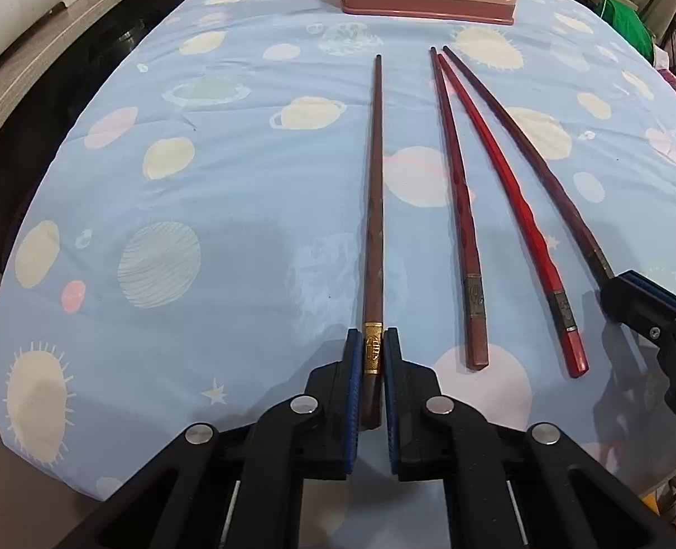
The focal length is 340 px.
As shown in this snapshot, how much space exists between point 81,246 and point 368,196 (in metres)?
0.163

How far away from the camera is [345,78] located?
0.204 metres

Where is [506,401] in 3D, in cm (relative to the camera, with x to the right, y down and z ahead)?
(6.5, 5.2, 11.7)

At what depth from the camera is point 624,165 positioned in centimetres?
16.9

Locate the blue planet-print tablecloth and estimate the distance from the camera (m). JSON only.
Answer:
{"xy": [238, 198], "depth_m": 0.163}

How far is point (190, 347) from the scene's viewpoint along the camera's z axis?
0.433ft

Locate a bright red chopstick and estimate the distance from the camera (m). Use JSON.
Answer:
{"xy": [526, 217], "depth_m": 0.149}

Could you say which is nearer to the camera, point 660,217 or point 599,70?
point 660,217

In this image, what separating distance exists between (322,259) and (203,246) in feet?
0.187

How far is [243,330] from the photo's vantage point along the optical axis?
13.5 cm

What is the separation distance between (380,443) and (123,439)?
0.109 metres

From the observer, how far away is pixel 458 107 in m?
0.190

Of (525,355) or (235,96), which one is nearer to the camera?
(525,355)

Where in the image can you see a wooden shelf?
[64,15]

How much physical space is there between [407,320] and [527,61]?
10.07 inches

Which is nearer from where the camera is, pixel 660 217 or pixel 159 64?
pixel 660 217

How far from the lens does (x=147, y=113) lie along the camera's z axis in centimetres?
19.9

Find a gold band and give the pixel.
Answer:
[373,349]

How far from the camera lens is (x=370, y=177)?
165 mm

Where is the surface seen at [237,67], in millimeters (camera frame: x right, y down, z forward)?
(-80, -152, 216)

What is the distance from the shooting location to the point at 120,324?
136 mm

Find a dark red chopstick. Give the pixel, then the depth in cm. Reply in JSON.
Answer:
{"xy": [463, 207], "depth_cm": 15.3}
